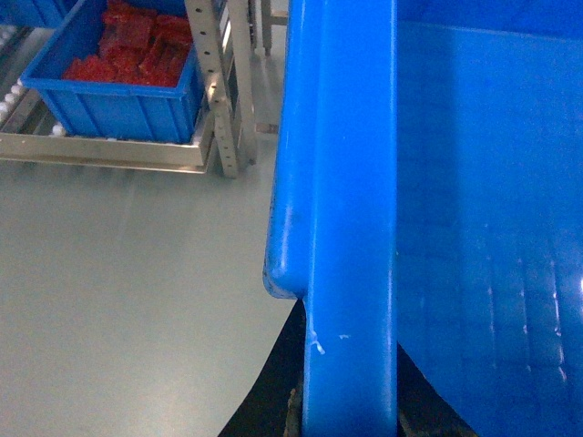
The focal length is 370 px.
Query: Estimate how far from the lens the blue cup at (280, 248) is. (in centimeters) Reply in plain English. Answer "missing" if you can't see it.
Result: missing
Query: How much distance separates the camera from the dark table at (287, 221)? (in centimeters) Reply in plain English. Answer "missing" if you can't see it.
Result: missing
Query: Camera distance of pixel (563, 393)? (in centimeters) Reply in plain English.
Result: In camera coordinates, pixel (563, 393) has a depth of 21.9 centimetres.
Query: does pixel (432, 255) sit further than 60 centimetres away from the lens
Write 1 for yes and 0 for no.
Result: 0
